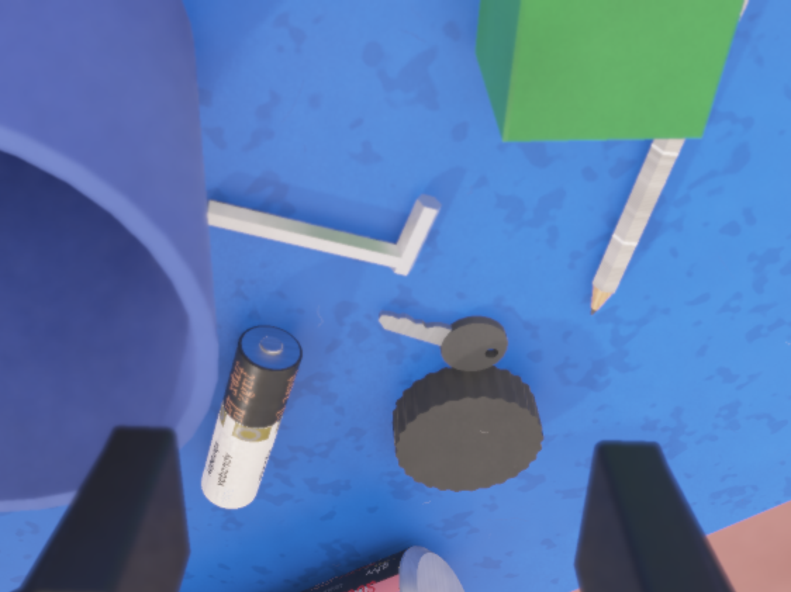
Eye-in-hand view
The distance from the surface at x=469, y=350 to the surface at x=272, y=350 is 5.8 cm.
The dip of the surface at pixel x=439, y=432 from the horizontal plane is 0°.
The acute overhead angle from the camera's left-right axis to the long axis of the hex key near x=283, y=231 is 20°.
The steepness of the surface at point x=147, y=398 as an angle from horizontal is 83°.
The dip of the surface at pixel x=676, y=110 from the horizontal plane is 0°.
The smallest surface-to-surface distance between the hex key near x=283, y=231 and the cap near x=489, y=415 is 4.3 cm.
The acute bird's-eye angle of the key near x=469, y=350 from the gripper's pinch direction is 8°.
